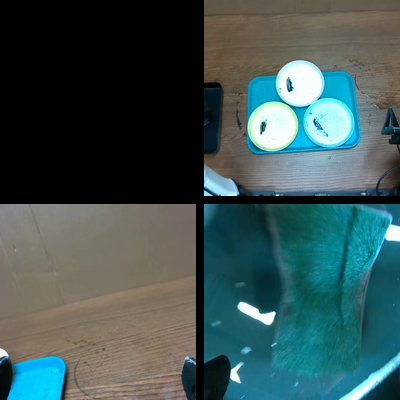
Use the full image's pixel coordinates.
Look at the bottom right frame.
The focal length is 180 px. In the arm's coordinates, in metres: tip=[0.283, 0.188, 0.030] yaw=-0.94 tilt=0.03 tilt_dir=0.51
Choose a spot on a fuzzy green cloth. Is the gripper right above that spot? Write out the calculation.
Fuzzy green cloth: at (325, 285)
Going straight down, the gripper lands at: (313, 332)
Gap right in the image ≈ 0.007 m
Gap up in the image ≈ 0.035 m
Image right, in the arm's axes = (cos(yaw), sin(yaw)) = (cos(-0.94), sin(-0.94)) = (0.590, -0.808)
Image up, in the arm's axes = (-sin(yaw), cos(yaw)) = (0.808, 0.590)
Move = gap right × image right + gap up × image up = 0.007 × (0.590, -0.808) + 0.035 × (0.808, 0.590) = (0.032, 0.015) m
New position = tip + move = (0.283, 0.188) + (0.032, 0.015) = (0.315, 0.203) m
Distance to move = √(0.032² + 0.015²) = 0.035 m
Lined up (within 0.02 m)? 0.035 ≥ 0.02, so no
